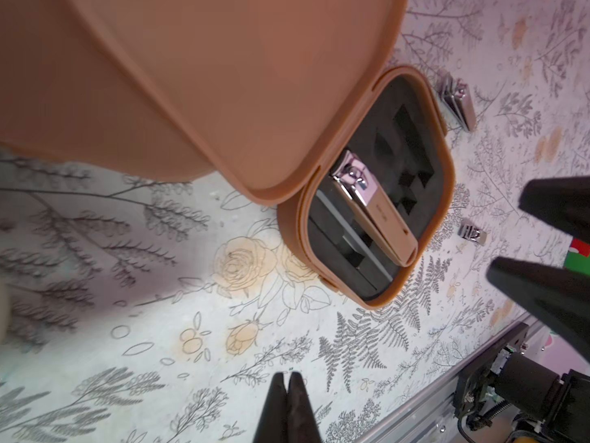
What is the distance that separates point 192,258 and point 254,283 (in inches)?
1.36

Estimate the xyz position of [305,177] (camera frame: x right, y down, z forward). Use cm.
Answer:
(0.4, -1.6, 10.9)

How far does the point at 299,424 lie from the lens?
6.5 cm

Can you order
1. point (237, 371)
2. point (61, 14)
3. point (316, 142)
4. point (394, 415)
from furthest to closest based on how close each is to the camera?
point (394, 415), point (237, 371), point (316, 142), point (61, 14)

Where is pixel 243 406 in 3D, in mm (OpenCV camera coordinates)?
(-29, 98, 152)

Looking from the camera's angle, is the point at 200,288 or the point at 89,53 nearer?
the point at 89,53

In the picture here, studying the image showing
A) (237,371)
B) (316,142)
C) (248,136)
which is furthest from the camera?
(237,371)

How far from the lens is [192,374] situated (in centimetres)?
13.0

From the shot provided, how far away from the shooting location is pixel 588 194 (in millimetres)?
97

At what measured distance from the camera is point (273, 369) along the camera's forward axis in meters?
0.159

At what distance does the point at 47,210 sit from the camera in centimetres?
8.6

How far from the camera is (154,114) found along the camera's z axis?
0.234 feet

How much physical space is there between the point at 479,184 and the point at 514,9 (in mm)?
121

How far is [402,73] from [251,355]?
15.5 centimetres

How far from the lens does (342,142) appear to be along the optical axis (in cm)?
11.9

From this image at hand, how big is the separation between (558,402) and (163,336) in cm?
45.9

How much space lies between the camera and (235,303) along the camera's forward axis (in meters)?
0.135

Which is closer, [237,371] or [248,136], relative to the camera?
[248,136]

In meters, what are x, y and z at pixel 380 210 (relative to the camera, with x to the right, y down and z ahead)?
(0.046, -0.005, 0.149)

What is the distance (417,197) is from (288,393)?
5.35 inches

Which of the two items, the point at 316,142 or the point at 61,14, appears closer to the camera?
the point at 61,14

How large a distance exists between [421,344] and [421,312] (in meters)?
0.037

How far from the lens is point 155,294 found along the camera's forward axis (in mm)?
112
